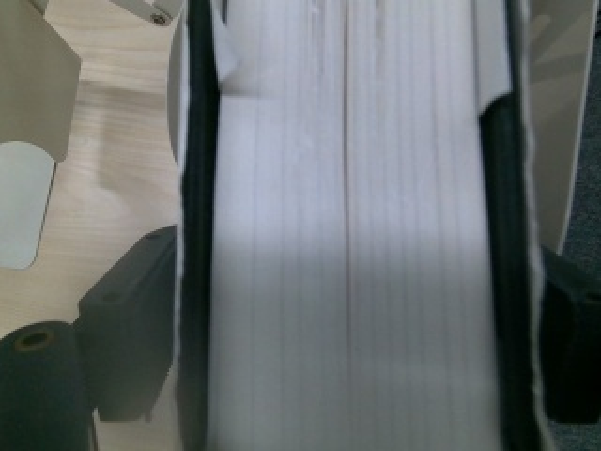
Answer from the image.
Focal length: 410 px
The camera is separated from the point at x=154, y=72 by 0.287 metres.
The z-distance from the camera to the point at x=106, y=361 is 0.069 metres.
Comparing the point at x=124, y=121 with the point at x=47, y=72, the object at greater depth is the point at x=124, y=121.
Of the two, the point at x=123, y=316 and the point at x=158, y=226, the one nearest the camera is the point at x=123, y=316.
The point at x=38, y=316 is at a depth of 0.257 metres.
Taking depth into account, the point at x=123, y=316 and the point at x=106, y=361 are 0.009 metres apart.
